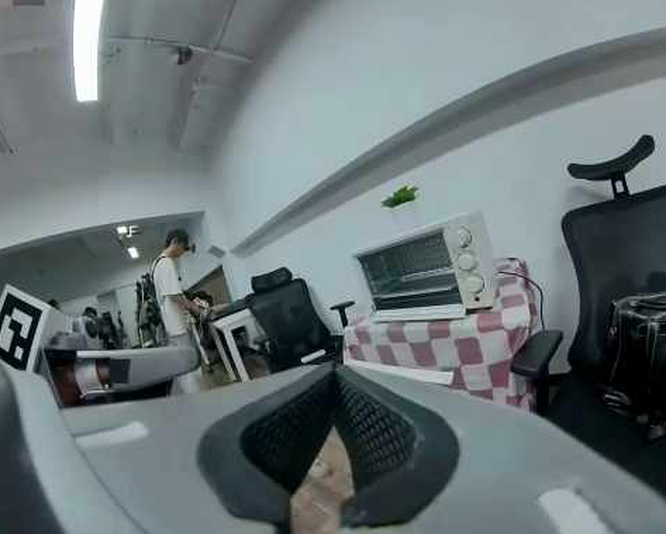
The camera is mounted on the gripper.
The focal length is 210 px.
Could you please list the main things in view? Toaster oven, office chairs, plant, table, bag, person
What's the camera depth reading for the point at <254, 282>? No need to be exact. 5ft
Give me the direct distance from the point at <231, 245> to the point at <287, 261>. No need to be exact. 4ft
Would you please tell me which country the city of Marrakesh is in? Morocco
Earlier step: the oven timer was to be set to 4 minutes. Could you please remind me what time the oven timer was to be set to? 4 minutes
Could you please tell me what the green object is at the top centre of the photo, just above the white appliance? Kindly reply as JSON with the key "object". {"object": "potted plant"}
From where this photo was taken, how far away is the point at <173, 296>? No need to be exact. 5ft
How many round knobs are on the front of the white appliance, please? There are three round knobs on the front of the appliance.
